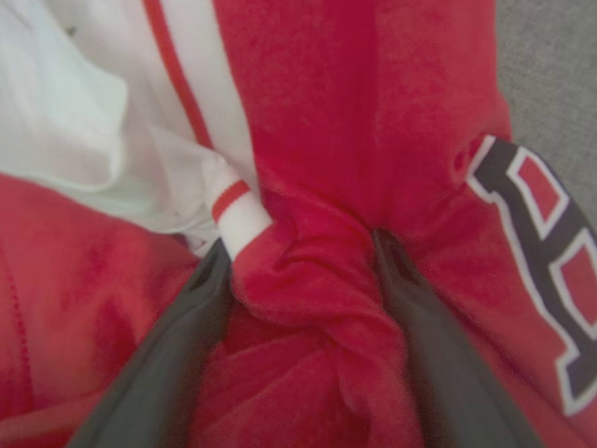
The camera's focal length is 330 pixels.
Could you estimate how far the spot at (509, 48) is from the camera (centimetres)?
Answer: From where the picture was taken, the spot at (509, 48) is about 8.8 centimetres away.
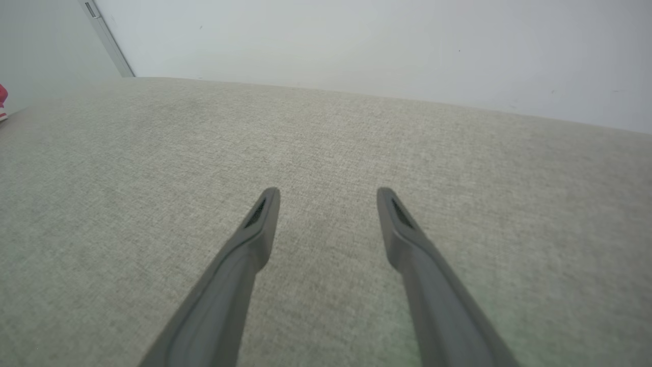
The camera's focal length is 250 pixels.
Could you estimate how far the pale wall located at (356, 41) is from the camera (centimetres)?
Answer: From where the picture was taken, the pale wall located at (356, 41) is about 39.2 centimetres away.
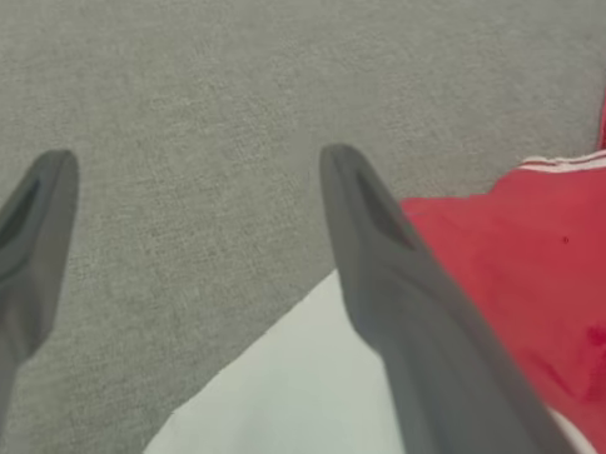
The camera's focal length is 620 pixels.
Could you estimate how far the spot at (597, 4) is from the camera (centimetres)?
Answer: From where the picture was taken, the spot at (597, 4) is about 38.4 centimetres away.
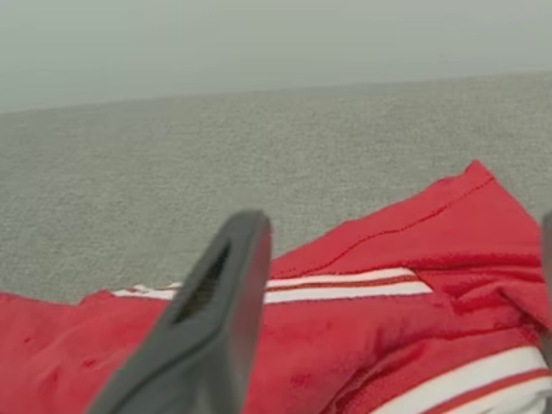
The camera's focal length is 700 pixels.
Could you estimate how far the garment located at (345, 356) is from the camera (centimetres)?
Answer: From where the picture was taken, the garment located at (345, 356) is about 23.8 centimetres away.
